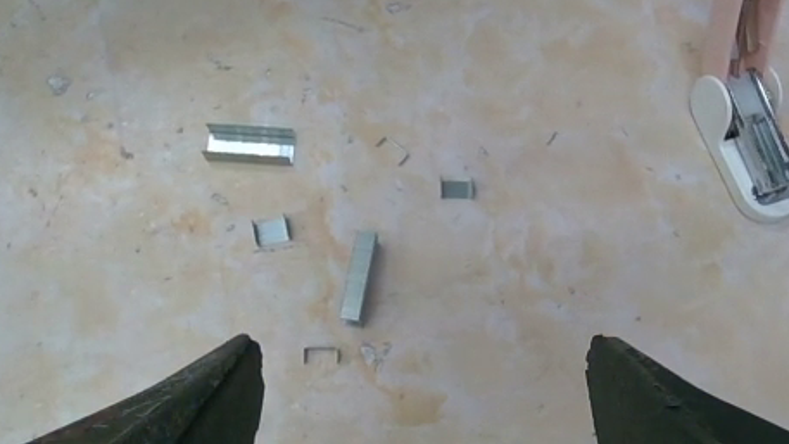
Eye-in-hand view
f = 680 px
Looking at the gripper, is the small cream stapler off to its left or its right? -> right
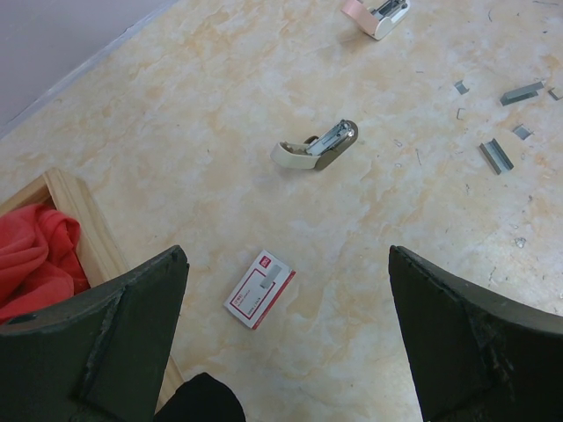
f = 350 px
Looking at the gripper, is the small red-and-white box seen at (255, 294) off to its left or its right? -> left
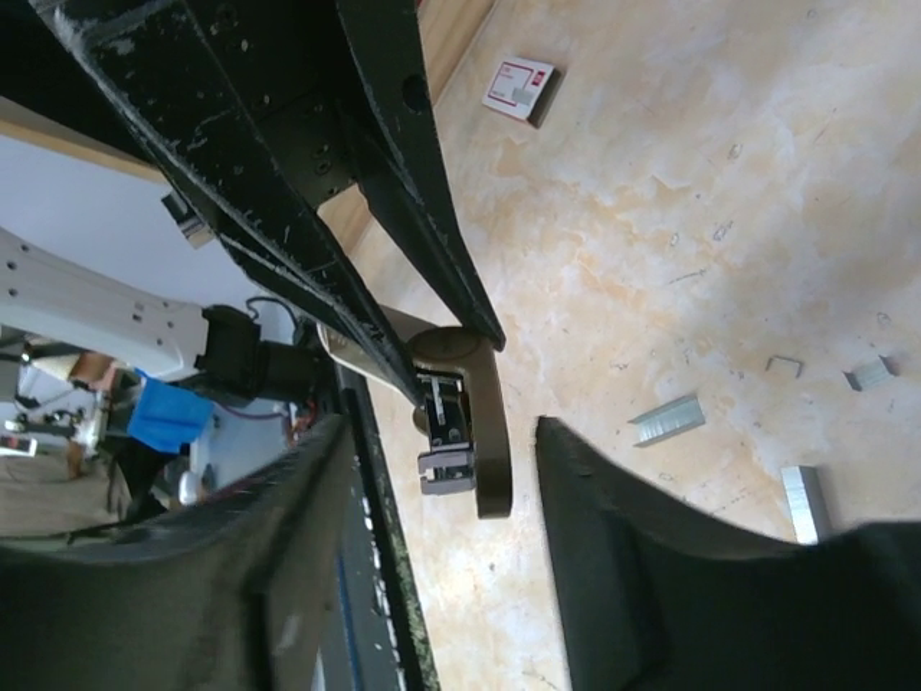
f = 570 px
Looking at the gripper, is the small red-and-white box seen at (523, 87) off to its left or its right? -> right
